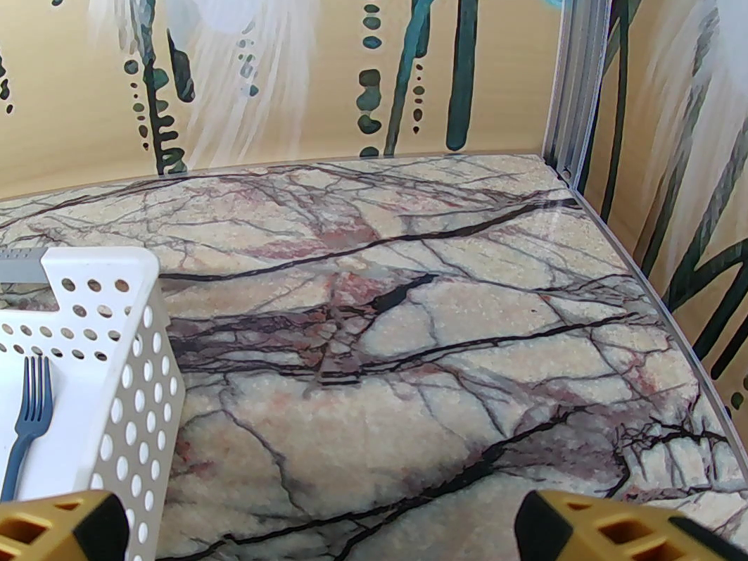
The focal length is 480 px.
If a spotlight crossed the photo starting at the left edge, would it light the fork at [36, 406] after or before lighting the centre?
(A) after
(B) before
(B) before
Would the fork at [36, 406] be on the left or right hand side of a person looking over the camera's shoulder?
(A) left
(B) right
(A) left
